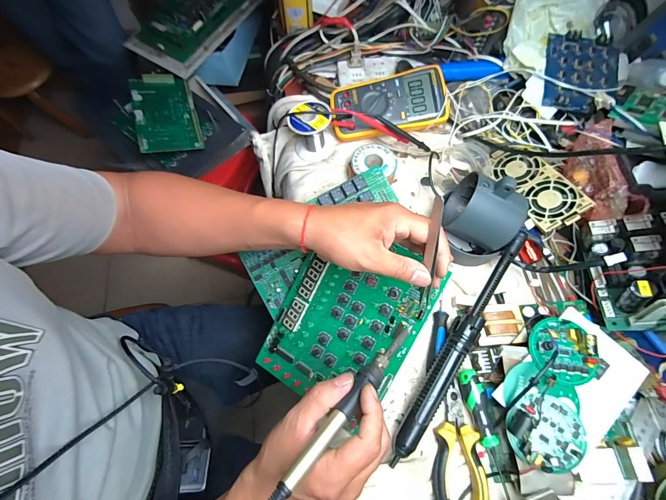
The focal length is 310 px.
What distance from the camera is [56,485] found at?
0.836 ft

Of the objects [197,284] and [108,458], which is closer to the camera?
[108,458]

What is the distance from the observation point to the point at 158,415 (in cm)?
37.7

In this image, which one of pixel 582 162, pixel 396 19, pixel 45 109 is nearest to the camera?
pixel 582 162

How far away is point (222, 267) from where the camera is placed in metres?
1.155

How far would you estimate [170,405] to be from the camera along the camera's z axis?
0.374 metres

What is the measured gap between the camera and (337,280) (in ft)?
1.244

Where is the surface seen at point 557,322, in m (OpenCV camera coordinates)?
(0.258, 0.083, 0.359)

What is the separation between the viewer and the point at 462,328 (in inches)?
14.43

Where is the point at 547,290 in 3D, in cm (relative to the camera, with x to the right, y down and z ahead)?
(30.5, 5.7, 44.5)

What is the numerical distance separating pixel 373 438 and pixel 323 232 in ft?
0.564

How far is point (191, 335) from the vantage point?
1.680ft

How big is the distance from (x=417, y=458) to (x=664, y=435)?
281 millimetres

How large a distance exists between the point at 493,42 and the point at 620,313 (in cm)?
48.7

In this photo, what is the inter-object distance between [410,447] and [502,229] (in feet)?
0.887

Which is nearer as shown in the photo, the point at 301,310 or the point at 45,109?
the point at 301,310

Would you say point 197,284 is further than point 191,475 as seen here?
Yes

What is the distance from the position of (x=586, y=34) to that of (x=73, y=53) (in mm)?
1245

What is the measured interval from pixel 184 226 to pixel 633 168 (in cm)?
51.4

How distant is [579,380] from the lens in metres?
0.336

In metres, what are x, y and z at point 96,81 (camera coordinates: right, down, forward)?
(-0.700, -0.500, 0.927)

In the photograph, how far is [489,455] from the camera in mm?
357

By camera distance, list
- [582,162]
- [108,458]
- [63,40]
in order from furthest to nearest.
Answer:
[63,40] → [582,162] → [108,458]
